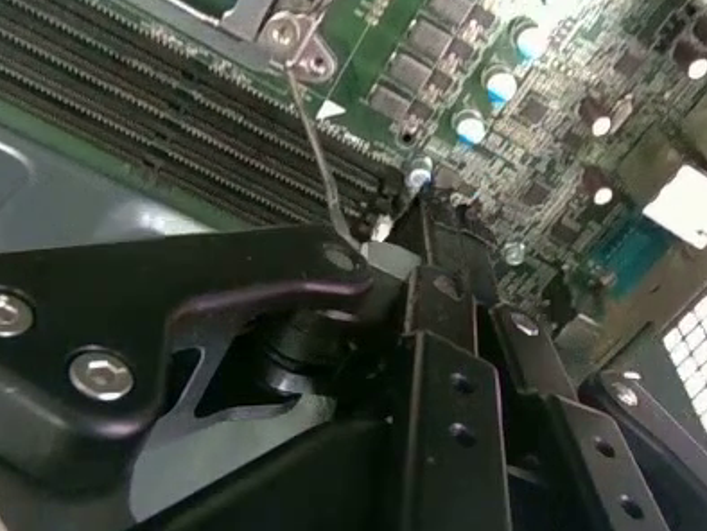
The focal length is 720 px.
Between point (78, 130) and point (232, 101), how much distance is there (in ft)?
0.154

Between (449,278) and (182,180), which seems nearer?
(449,278)

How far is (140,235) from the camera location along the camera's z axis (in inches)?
8.57

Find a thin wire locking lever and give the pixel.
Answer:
(323, 165)

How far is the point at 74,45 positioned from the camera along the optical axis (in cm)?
19.8

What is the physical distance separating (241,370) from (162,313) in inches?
1.06

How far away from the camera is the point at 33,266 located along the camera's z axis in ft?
0.264

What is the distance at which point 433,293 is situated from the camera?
117mm

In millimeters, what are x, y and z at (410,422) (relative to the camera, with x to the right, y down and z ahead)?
(6, 18, 80)

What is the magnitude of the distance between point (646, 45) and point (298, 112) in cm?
9.7

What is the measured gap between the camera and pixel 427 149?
21.0 cm

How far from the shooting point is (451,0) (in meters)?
0.180

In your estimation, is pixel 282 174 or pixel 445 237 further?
pixel 282 174

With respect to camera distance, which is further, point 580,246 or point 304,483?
point 580,246

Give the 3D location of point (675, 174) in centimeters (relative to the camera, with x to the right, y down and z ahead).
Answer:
(8.3, -2.3, 17.9)

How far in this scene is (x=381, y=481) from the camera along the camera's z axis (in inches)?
3.06

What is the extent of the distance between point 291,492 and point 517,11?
153 millimetres

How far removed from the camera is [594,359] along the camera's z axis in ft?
0.705
